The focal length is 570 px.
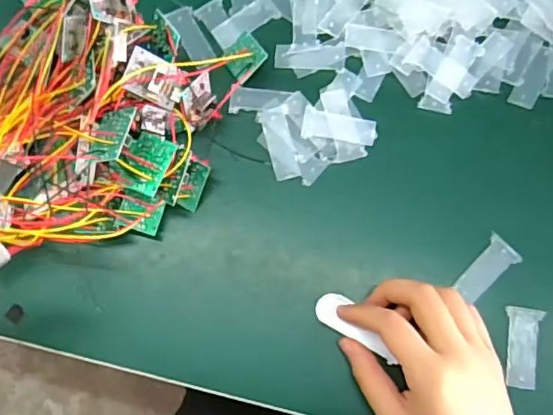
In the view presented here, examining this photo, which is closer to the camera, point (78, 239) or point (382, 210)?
point (78, 239)

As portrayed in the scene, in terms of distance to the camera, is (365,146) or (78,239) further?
(365,146)

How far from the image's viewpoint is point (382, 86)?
15.32 inches

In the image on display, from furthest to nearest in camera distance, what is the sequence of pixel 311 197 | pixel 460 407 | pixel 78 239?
pixel 311 197, pixel 78 239, pixel 460 407

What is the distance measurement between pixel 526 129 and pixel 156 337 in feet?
0.915

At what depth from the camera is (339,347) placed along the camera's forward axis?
1.132 feet

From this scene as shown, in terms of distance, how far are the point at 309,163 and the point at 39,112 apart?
0.171 m

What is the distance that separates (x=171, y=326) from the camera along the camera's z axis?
357mm

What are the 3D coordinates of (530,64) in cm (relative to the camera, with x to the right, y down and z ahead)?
(17.4, -9.8, 39.0)

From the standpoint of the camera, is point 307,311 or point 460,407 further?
point 307,311

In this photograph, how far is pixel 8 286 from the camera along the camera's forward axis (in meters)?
0.368

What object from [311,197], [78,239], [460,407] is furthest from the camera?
[311,197]

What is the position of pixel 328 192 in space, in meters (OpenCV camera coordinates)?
(0.034, -0.010, 0.374)

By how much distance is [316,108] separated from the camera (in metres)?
0.379

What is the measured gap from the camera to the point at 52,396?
1.060 metres

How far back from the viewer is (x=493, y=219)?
0.377 metres

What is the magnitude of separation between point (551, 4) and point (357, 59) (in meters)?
0.140

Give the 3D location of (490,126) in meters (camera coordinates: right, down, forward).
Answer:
(0.145, -0.054, 0.386)

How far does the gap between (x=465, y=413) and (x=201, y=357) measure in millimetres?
154

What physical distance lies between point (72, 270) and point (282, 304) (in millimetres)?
140

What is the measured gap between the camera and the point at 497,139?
386mm

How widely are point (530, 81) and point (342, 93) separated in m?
0.127

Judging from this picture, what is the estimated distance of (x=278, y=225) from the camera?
0.371 m
